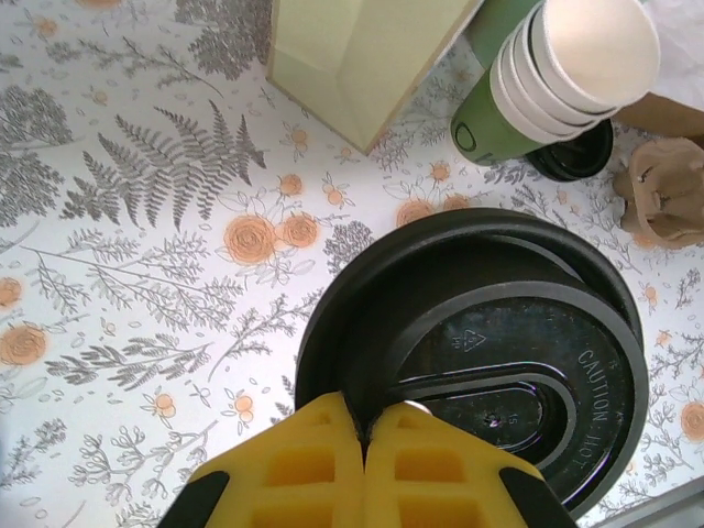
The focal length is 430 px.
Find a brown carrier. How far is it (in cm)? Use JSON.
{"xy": [671, 193], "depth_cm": 44.9}
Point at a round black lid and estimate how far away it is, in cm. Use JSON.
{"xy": [484, 352], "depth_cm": 9.1}
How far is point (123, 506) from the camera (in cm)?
30.4
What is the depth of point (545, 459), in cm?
10.1
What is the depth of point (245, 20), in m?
0.371
